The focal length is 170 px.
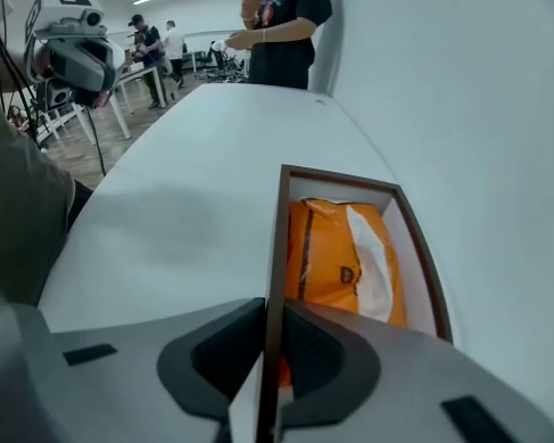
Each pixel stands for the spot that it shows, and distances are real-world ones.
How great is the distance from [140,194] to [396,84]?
0.56 metres

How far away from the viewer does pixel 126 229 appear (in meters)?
0.19

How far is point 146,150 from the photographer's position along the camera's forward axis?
28.6 cm

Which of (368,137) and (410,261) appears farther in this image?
(368,137)

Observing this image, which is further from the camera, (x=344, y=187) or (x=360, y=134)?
(x=360, y=134)

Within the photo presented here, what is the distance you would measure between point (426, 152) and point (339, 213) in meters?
0.26

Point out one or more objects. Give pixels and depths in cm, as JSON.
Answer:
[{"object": "packet", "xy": [342, 259], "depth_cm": 13.4}]

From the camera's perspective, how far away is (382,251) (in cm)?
13.9

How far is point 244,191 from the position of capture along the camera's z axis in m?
0.25

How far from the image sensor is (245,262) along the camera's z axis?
0.19 metres

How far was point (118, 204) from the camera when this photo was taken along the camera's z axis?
20.7cm

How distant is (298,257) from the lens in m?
0.13

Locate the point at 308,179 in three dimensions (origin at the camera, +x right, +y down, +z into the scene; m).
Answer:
(0.029, -0.038, 0.151)

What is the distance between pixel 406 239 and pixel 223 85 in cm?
79.7

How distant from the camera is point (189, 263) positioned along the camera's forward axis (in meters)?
0.18

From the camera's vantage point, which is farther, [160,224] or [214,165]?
[214,165]

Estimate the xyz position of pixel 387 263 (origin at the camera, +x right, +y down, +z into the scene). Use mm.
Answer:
(96, 37, 135)

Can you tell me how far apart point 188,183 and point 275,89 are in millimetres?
617
